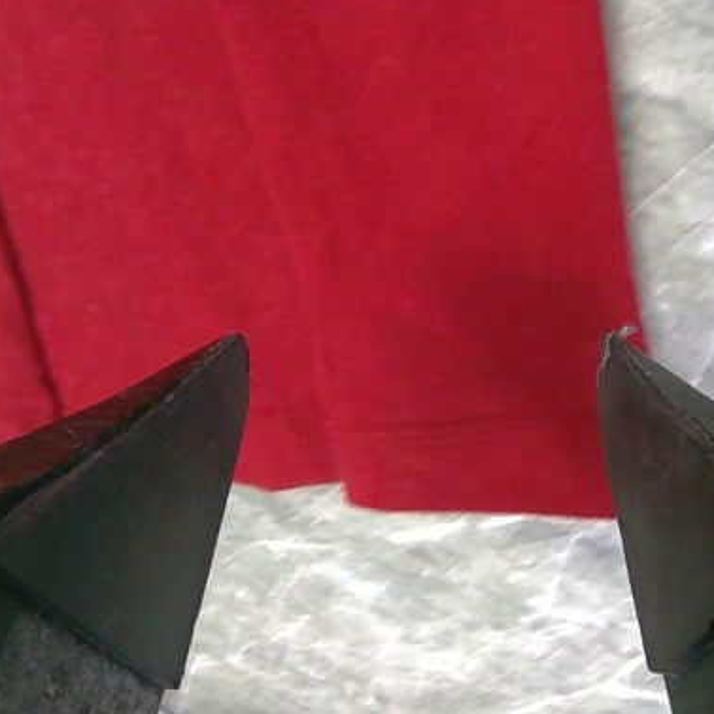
**Estimate the distance from the fingertips to the red cloth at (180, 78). (Unit: inches) A rough figure will do.**
4 inches

